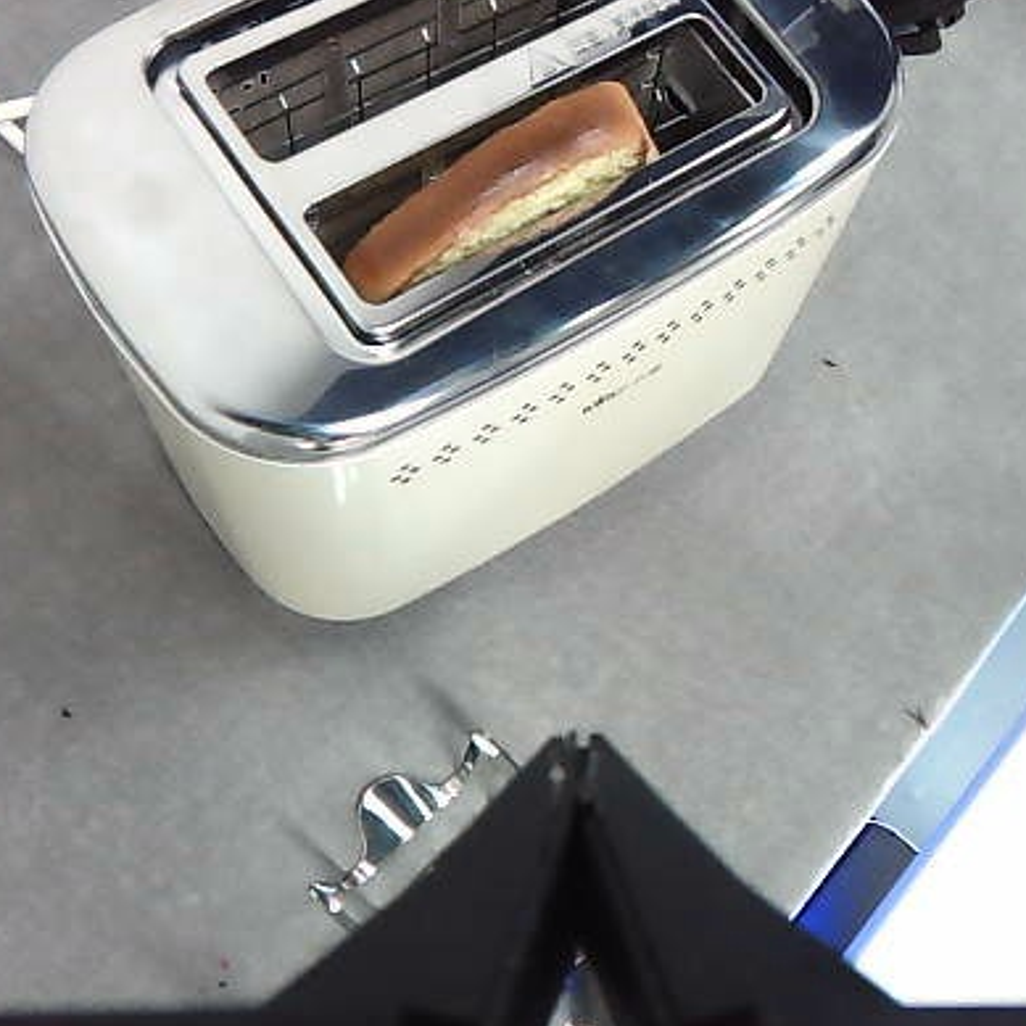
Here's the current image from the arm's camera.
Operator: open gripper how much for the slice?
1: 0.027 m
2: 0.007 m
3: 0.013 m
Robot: 1
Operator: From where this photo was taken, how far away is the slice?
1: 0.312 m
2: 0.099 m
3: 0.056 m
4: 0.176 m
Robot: 1
